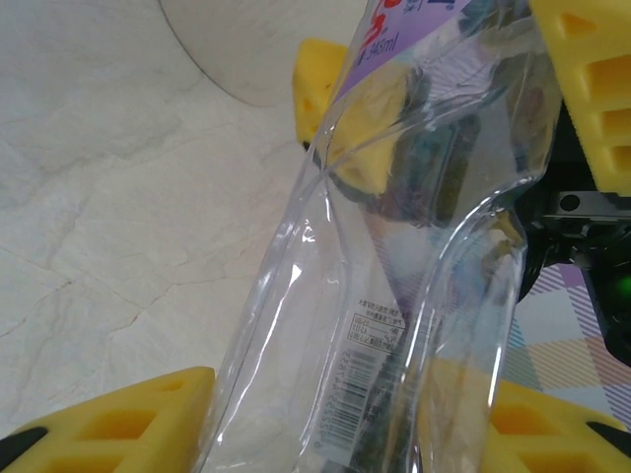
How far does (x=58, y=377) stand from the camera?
244 mm

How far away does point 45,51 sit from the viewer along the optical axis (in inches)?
11.81

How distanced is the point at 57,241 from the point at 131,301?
2.64 inches

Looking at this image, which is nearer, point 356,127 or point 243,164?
point 356,127

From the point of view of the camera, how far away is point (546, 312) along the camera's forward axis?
0.614 m

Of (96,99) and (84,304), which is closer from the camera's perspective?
(84,304)

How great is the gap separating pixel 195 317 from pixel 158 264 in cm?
5.7

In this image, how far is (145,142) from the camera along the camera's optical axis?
1.153ft

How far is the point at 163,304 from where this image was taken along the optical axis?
12.51 inches

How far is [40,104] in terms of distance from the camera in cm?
28.5

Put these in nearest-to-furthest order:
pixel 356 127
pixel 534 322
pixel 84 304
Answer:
pixel 356 127
pixel 84 304
pixel 534 322

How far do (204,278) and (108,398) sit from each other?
0.972 feet

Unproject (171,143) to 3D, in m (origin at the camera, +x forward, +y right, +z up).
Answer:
(0.375, -0.135, 0.092)

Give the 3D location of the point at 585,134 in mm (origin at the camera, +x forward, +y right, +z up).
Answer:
(88, 64, 24)

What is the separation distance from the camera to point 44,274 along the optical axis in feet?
0.836

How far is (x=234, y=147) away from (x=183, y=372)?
0.395m

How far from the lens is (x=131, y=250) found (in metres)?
0.310

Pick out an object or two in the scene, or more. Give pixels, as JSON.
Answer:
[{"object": "bottle", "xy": [394, 276]}]
